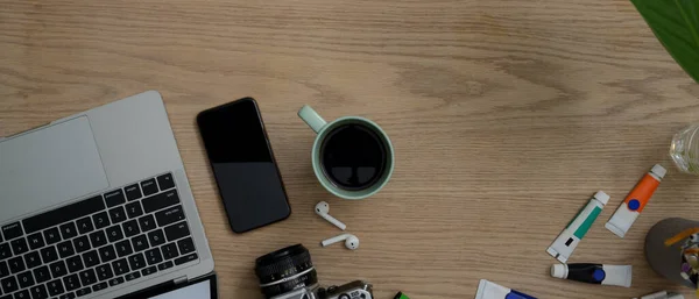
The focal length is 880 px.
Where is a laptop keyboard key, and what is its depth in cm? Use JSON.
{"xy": [63, 214], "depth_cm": 97.0}
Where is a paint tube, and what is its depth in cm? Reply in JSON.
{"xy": [594, 273], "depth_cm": 98.9}
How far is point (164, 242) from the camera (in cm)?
97.3
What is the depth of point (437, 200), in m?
0.99
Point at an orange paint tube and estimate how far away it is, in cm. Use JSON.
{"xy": [635, 201], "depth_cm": 98.8}
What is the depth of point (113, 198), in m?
0.97
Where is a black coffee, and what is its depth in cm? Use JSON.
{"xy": [353, 157], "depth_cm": 95.7}
